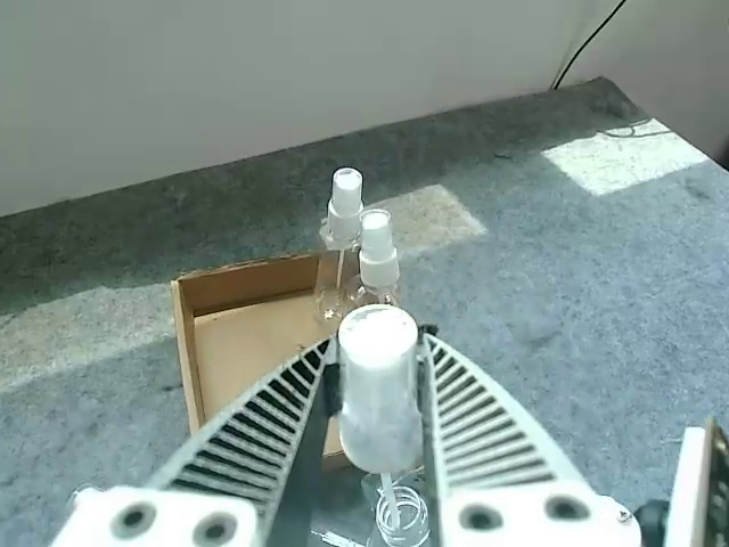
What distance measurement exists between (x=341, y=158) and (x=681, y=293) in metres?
0.355

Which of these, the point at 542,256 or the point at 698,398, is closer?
the point at 698,398

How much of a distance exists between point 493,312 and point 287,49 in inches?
11.67

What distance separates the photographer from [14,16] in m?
0.346

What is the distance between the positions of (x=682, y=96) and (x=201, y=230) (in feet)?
2.841

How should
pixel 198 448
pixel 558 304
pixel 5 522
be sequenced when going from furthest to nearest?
1. pixel 558 304
2. pixel 5 522
3. pixel 198 448

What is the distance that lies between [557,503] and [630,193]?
0.576 m

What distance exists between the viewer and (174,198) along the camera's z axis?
0.482 m

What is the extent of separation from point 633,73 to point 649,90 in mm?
77

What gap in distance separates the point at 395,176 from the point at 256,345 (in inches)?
9.85

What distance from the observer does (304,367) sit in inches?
4.75

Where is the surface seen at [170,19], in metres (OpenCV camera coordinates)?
(-0.149, -0.194, 0.399)

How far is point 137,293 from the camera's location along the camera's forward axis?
1.332ft

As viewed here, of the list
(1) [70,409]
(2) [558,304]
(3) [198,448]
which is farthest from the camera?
(2) [558,304]

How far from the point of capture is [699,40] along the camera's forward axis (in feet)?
2.620

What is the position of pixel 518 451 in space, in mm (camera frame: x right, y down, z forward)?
(27, 31, 90)

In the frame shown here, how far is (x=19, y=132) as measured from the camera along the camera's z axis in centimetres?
40.2

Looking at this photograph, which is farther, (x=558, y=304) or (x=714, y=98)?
(x=714, y=98)

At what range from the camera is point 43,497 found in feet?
0.992

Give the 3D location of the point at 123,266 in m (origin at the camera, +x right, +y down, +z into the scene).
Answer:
(-0.196, -0.005, 0.422)

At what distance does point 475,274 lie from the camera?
0.463 meters

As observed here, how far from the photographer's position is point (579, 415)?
380mm

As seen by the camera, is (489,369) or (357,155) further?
(357,155)
